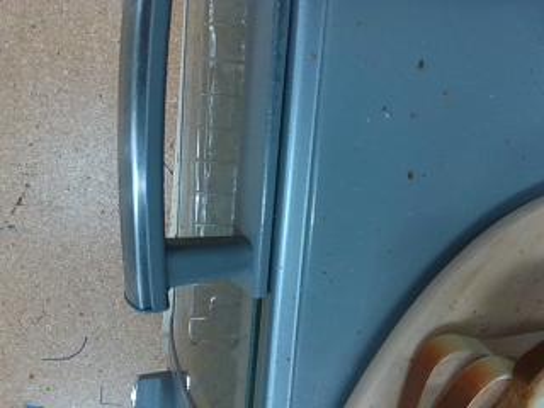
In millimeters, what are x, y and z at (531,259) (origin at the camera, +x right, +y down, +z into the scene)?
(89, 20, 186)

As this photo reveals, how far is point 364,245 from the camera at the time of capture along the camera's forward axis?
0.625 feet

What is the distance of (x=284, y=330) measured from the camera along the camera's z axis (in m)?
0.192

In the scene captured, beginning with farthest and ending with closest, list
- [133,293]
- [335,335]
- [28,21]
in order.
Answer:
[28,21]
[335,335]
[133,293]

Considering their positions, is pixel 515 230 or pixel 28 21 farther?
pixel 28 21

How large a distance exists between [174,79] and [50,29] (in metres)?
0.093

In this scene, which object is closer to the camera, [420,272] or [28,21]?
[420,272]

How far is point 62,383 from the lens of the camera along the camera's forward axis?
1.437 ft

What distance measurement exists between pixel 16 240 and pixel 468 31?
364mm

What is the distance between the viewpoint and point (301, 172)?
0.597 ft

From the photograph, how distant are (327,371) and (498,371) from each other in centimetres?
6.4

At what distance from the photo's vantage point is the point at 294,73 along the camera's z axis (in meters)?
0.176

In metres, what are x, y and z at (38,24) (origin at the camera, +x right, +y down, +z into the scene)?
(-0.175, -0.128, 0.378)

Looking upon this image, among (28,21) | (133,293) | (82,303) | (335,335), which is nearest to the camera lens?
(133,293)

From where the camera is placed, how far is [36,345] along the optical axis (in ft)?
1.403

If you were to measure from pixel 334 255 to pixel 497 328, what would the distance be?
0.209 ft

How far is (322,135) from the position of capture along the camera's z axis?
0.180 meters

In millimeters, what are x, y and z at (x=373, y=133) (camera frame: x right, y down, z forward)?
(33, -24, 183)

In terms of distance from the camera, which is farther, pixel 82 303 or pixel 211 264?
pixel 82 303

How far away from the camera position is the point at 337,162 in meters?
0.183

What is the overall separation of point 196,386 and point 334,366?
0.350 feet

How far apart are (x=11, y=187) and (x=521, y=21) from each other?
1.195 feet

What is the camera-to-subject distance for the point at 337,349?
0.197 meters
